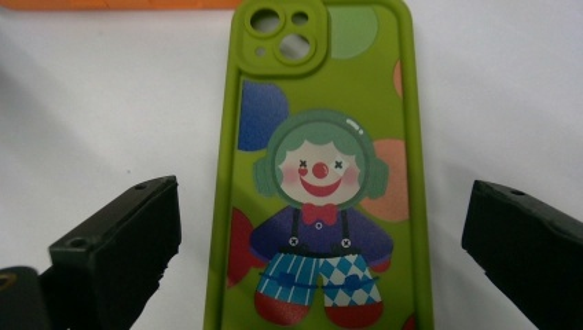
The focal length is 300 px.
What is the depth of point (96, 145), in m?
0.131
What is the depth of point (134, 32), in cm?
14.2
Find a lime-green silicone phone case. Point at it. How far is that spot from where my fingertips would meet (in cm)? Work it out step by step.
Where the fingertips would meet: pixel (314, 188), depth ≈ 11.2 cm
Lime-green silicone phone case: pixel (321, 246), depth ≈ 10.2 cm
Forward = object depth - fingertip depth = 10.2 - 11.2 = -1.0 cm
Right of the fingertips ≈ 0.1 cm
Down from the fingertips ≈ 1.9 cm
Total distance = √(forward² + right² + down²) = √((-1.0)² + 0.1² + 1.9²) = 2.1 cm
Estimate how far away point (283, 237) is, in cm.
10.4
